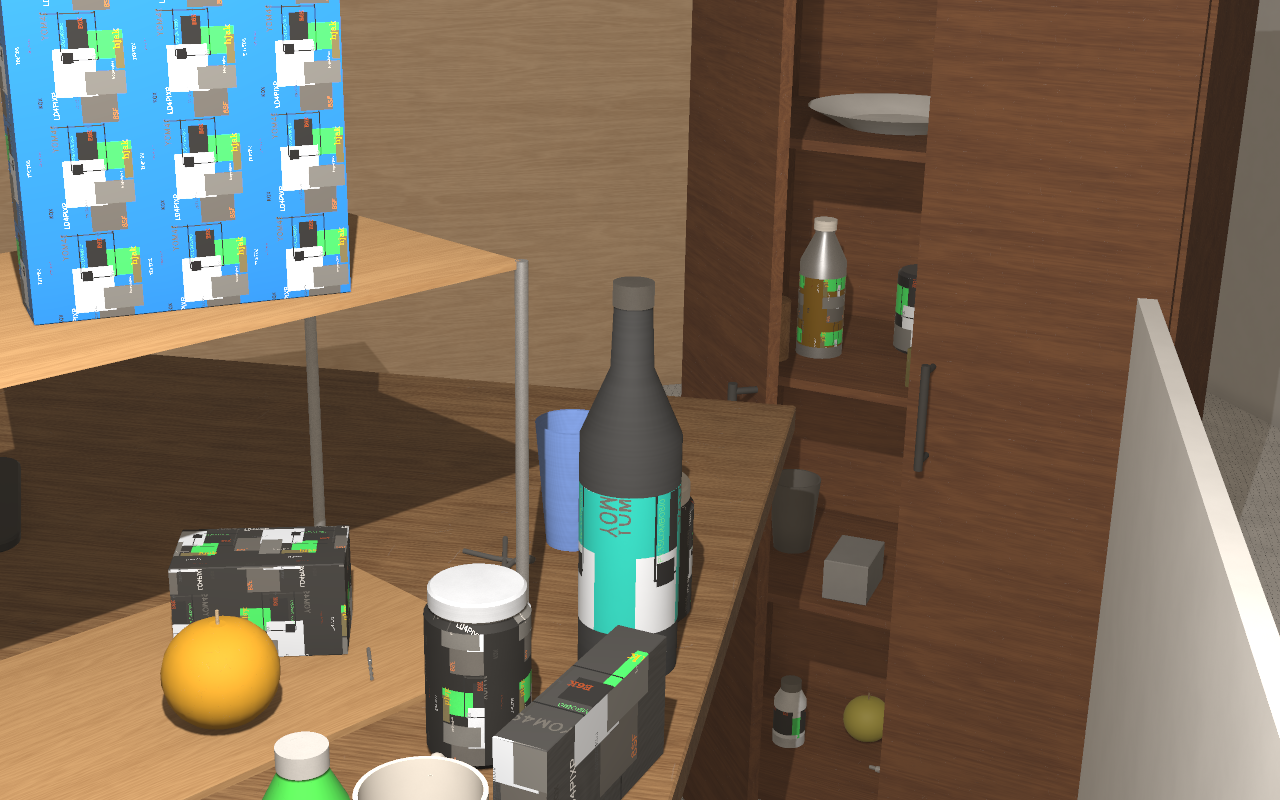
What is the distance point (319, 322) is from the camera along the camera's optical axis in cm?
377.7

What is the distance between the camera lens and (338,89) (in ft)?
3.514

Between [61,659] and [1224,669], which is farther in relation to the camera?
[61,659]

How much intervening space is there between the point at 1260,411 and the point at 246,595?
3.188m

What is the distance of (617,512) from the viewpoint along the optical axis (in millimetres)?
1223

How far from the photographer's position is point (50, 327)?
1030 millimetres

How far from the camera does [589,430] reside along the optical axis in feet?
4.015

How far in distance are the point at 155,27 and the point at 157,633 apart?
516 millimetres

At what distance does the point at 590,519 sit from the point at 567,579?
21.2 cm

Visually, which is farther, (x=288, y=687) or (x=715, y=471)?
(x=715, y=471)

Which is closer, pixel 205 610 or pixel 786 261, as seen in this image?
pixel 205 610

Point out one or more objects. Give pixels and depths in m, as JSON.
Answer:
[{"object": "jar", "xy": [475, 659], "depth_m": 1.118}, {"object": "box", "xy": [588, 725], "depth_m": 1.051}]

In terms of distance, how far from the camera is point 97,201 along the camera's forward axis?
1026 millimetres

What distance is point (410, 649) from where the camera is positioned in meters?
1.302

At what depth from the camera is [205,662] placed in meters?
1.146

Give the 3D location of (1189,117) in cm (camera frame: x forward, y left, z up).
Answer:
(183.8, -59.6, 30.6)

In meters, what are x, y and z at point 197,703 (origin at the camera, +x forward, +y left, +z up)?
(1.148, 0.300, -0.206)

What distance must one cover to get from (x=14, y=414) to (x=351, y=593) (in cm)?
63.9
